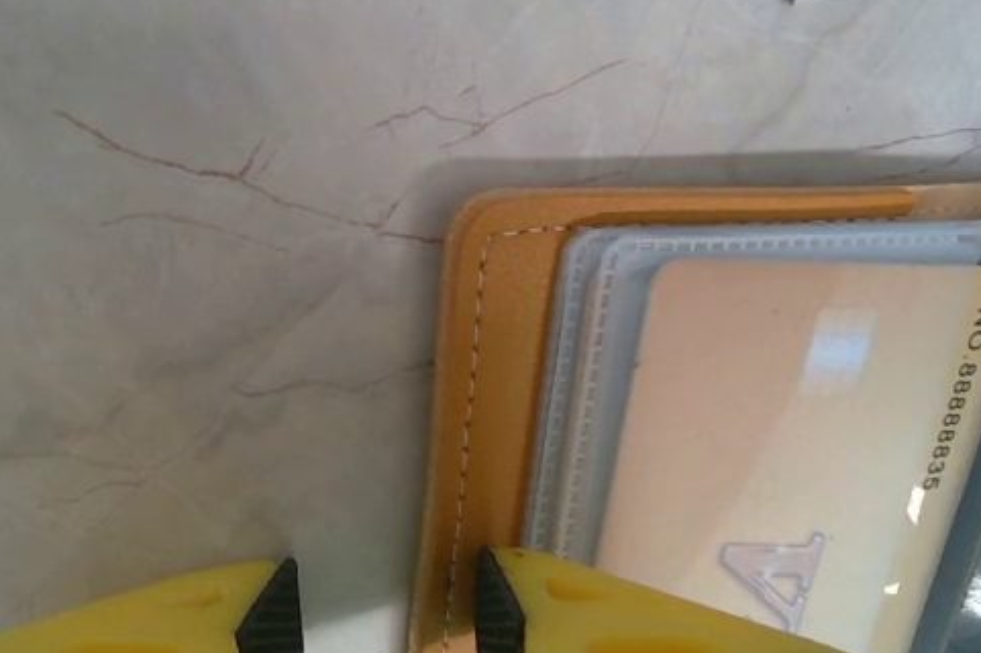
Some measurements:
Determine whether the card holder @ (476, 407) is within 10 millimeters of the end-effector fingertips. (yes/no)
no

